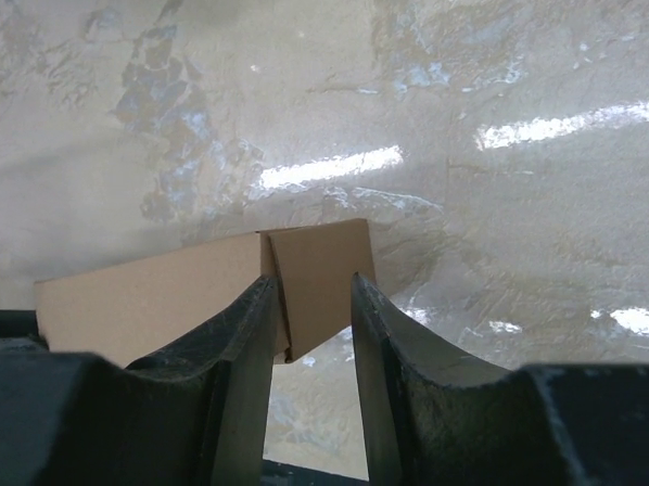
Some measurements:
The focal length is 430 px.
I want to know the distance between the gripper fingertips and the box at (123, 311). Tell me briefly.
The gap between the jaw tips and the box at (123, 311) is about 106 mm.
